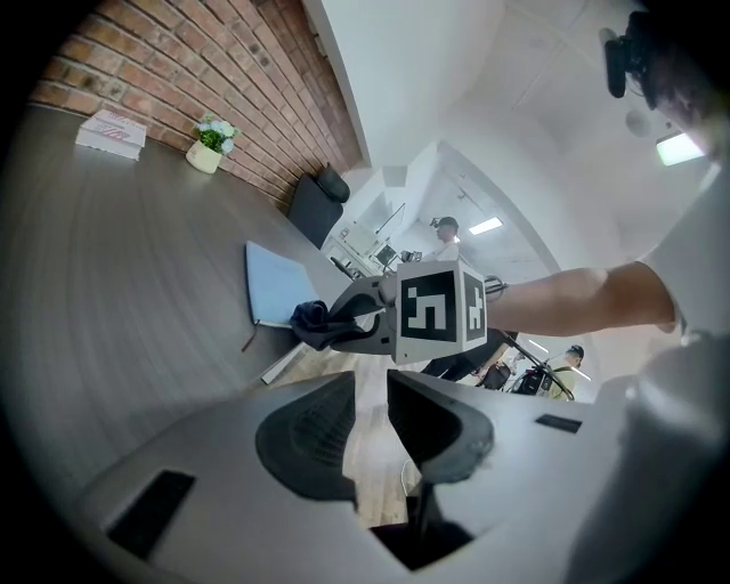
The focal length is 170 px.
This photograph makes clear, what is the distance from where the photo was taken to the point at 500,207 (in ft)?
4.520

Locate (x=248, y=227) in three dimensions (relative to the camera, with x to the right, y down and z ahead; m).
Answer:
(-0.302, -0.159, 0.374)

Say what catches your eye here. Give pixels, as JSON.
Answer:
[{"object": "brick wall", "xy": [228, 57]}, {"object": "small potted plant", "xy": [210, 144]}]

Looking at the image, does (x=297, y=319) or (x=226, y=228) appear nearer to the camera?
(x=297, y=319)

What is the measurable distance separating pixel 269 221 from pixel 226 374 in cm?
54.3

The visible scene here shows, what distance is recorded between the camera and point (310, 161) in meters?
0.902

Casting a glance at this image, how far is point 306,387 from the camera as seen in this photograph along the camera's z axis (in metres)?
0.082

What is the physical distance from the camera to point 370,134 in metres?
0.881

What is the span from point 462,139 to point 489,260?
12.967 feet

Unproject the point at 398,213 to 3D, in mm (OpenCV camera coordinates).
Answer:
(485, -1167, 2493)

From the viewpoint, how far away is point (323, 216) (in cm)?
116.7

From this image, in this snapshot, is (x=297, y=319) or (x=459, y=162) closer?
(x=297, y=319)

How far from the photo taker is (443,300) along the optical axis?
11.8 centimetres

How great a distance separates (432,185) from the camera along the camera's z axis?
334.9 centimetres

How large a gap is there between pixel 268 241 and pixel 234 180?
46.2 centimetres

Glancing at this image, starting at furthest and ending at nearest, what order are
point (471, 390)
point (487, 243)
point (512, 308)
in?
point (487, 243), point (512, 308), point (471, 390)

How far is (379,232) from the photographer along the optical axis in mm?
2414

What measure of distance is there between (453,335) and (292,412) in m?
0.104
